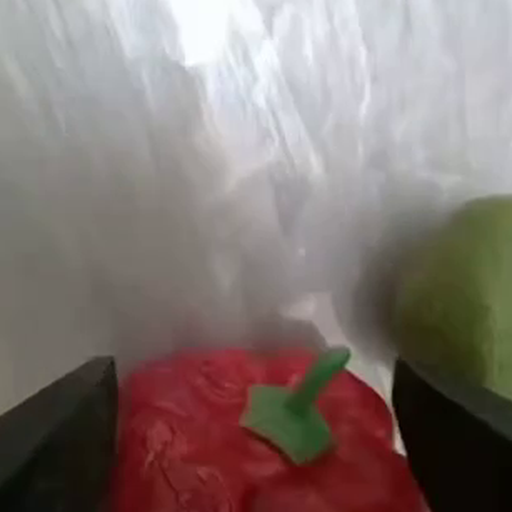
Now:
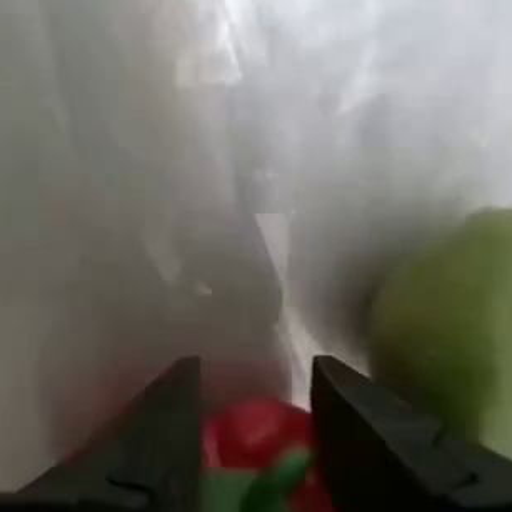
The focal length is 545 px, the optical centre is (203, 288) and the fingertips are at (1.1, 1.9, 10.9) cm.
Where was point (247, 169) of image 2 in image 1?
[277, 172]
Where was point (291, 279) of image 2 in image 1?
[325, 273]
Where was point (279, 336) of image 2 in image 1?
[314, 323]
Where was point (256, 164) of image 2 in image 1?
[284, 173]
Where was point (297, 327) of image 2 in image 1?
[335, 323]
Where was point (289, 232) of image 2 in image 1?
[319, 228]
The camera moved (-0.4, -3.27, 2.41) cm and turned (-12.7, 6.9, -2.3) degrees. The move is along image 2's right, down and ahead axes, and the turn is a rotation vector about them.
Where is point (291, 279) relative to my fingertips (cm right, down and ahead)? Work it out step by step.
In image 1: (325, 273)
Lens distortion: small
Without the rotation = (325, 273) rotated by (12.7, -6.9, 2.3) degrees = (263, 154)
Shift in y = 154 - 279 = -125 px
Pixels from centre = 154 - 288 = -134 px
Depth = (focal length × move down - pixels from centre × move ahead) / shift = (545 × (-3.27) - (-134) × 2.41) / (-125) = (-1782.15 - (-322.94)) / (-125) = -1459.21 / (-125) = 11.7 cm
Right of the camera = (x - centre x) × depth / focal length = (291 - 203) × 11.7 / 545 = 1.9 cm
Down from the camera = (y - centre y) × depth / focal length = (279 - 288) × 11.7 / 545 = -0.2 cm
Offset = (right, down, depth) - fingertips = (1.9, -0.2, 11.7) - (1.1, 1.9, 10.9) = (0.8, -2.1, 0.8) cm
Would the fingertips close on that exact spot? maybe
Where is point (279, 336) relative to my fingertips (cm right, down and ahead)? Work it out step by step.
In image 1: (314, 323)
Lens distortion: small
Without the rotation = (314, 323) rotated by (12.7, -6.9, 2.3) degrees = (248, 205)
Shift in y = 205 - 336 = -131 px
Pixels from centre = 205 - 288 = -83 px
Depth = (focal length × move down - pixels from centre × move ahead) / shift = (545 × (-3.27) - (-83) × 2.41) / (-131) = (-1782.15 - (-200.03)) / (-131) = -1582.12 / (-131) = 12.1 cm
Right of the camera = (x - centre x) × depth / focal length = (279 - 203) × 12.1 / 545 = 1.7 cm
Down from the camera = (y - centre y) × depth / focal length = (336 - 288) × 12.1 / 545 = 1.1 cm
Offset = (right, down, depth) - fingertips = (1.7, 1.1, 12.1) - (1.1, 1.9, 10.9) = (0.6, -0.8, 1.2) cm
Would the fingertips close on that exact spot? maybe
